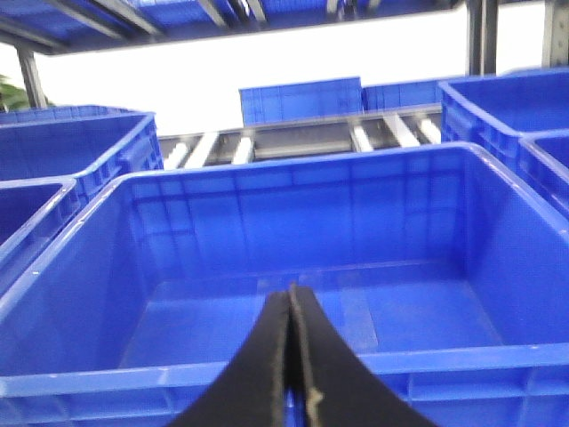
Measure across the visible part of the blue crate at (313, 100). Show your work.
Real size ≈ 42.8 cm
Edge pixels: (242, 107), (360, 95)
Size in pixels = √((360 − 242)² + (107 − 95)²) = 119 px
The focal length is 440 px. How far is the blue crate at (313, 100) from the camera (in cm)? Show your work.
Depth = focal length × real size / size in pixels = 440 × 42.8 / 119 = 158.3 cm
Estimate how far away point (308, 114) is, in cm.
160.2
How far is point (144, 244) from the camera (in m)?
0.565
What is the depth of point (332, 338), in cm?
8.7
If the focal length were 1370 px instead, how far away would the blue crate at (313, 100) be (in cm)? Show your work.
Depth = focal length × real size / size in pixels = 1370 × 42.8 / 119 = 492.7 cm
